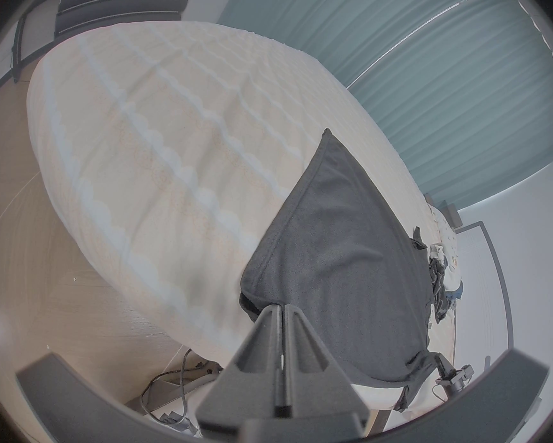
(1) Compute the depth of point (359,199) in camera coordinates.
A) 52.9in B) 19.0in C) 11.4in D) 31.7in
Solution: C
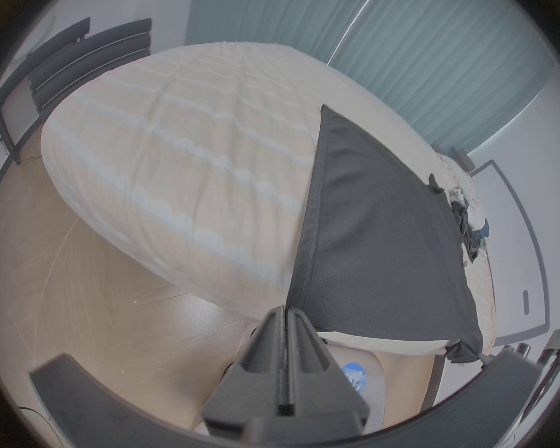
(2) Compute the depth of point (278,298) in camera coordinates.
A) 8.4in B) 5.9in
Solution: B
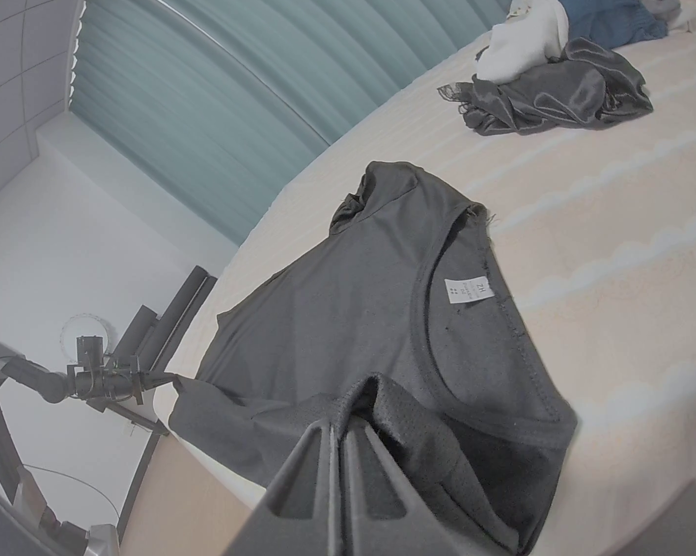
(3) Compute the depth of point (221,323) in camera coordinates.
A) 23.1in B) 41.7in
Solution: A
